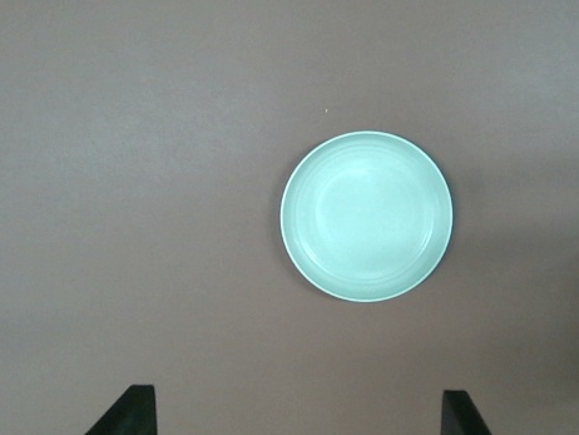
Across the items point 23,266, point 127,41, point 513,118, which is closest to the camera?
point 513,118

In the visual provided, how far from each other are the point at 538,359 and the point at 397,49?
0.39m

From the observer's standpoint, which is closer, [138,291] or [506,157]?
[506,157]

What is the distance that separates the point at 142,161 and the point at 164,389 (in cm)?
27.6

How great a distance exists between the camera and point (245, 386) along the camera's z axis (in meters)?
0.58

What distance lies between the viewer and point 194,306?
0.57 metres

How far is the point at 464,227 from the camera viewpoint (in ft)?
1.74

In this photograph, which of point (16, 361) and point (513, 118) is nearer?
point (513, 118)

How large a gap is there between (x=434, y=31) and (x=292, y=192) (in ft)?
0.75

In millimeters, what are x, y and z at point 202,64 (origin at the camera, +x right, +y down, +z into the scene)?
(-93, -165, 541)

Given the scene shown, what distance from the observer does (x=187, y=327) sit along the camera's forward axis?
578 millimetres

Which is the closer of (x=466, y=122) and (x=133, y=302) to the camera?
(x=466, y=122)

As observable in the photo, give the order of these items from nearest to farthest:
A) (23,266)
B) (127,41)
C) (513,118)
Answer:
(513,118) < (127,41) < (23,266)

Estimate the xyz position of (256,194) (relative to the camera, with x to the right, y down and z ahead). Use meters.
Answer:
(-0.036, -0.025, 0.554)

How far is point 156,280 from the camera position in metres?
0.58

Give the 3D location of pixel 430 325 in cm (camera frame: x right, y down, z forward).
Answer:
(16.3, 12.5, 54.7)

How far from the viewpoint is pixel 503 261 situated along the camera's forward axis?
20.81 inches

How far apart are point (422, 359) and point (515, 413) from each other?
0.13 meters

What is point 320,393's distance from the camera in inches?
22.41

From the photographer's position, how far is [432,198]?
1.716ft

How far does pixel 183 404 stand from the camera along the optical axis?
1.928ft

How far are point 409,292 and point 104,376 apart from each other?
14.90 inches

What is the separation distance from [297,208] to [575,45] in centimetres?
34.2
